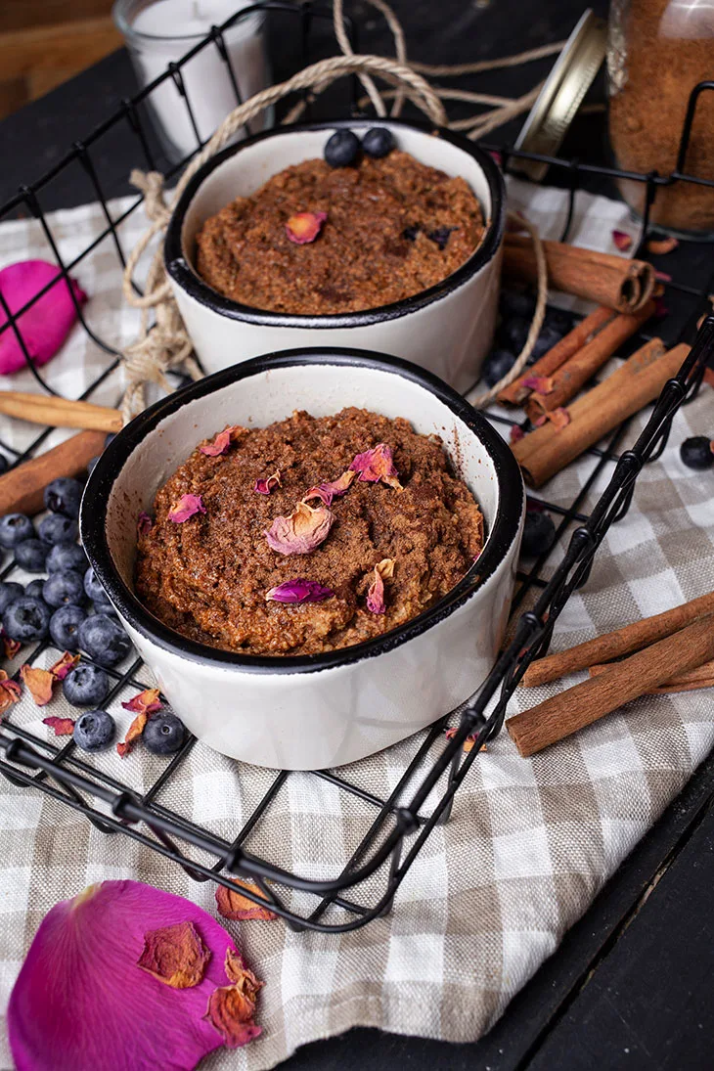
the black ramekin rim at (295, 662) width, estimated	11 cm
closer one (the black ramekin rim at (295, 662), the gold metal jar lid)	The black ramekin rim
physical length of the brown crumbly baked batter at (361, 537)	9 cm
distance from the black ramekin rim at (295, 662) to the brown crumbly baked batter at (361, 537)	5 cm
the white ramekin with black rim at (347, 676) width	11 cm
